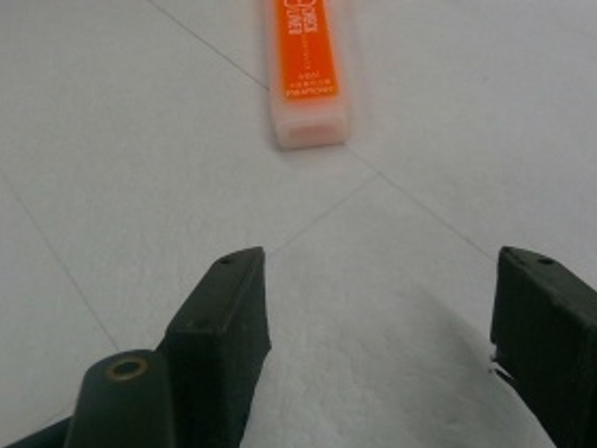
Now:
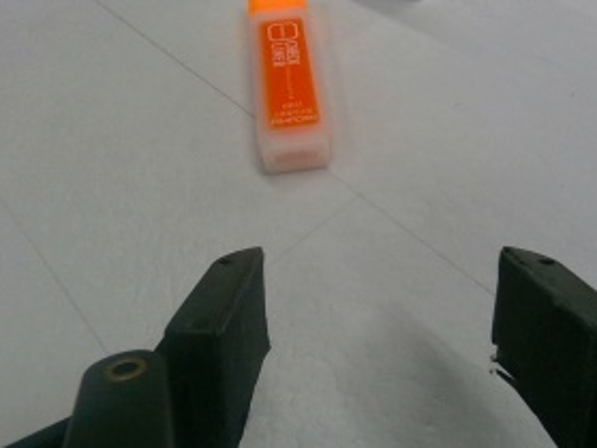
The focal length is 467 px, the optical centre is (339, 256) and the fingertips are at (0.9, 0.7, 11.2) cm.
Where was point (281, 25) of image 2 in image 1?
out of view
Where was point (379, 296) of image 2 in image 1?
[400, 283]
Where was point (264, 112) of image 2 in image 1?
[278, 83]
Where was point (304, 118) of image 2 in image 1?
[322, 90]
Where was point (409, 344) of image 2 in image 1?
[432, 334]
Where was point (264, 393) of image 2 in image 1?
[275, 384]
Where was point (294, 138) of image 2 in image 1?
[310, 111]
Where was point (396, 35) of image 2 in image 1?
[421, 4]
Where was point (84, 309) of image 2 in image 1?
[85, 290]
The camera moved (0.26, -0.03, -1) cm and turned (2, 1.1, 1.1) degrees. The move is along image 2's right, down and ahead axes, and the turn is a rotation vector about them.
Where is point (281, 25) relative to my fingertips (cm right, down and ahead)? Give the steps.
In image 1: out of view, so can't triangulate
Depth by eye ≈ 19.2 cm
Right of the camera = (x − centre x) × depth / focal length = (281 − 339) × 19.2 / 467 = -2.4 cm
Down from the camera = (y − centre y) × depth / focal length = (25 − 256) × 19.2 / 467 = -9.5 cm
From the fingertips = (right, down, depth) − fingertips = (-2.4, -9.5, 19.2) − (0.9, 0.7, 11.2) = (-3.3, -10.2, 8.0) cm
Is that point where the fingertips would close? no
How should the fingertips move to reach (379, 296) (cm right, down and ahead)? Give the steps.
In image 1: (400, 283)
Lens distortion: small
Without the rotation = (400, 283) rotated by (-2, -1.1, -1.1) degrees = (392, 298)
Shift in x = 392 − 379 = 13 px
Pixels from centre = 392 − 339 = 53 px
Depth = (focal length × move right − pixels from centre × move ahead) / shift = (467 × 0.26 − 53 × (-1)) / 13 = (121.42 − (-53)) / 13 = 174.42 / 13 = 13.4 cm
Right of the camera = (x − centre x) × depth / focal length = (379 − 339) × 13.4 / 467 = 1.1 cm
Down from the camera = (y − centre y) × depth / focal length = (296 − 256) × 13.4 / 467 = 1.1 cm
From the fingertips = (right, down, depth) − fingertips = (1.1, 1.1, 13.4) − (0.9, 0.7, 11.2) = (0.2, 0.4, 2.2) cm
Is that point where the fingertips would close? no
